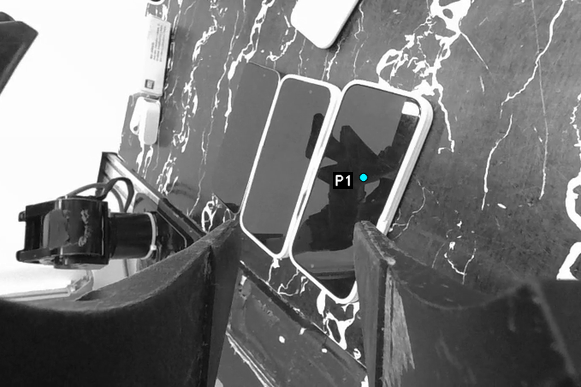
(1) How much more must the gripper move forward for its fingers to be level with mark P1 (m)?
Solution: 0.087
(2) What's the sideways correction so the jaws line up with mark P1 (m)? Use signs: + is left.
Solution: -0.043
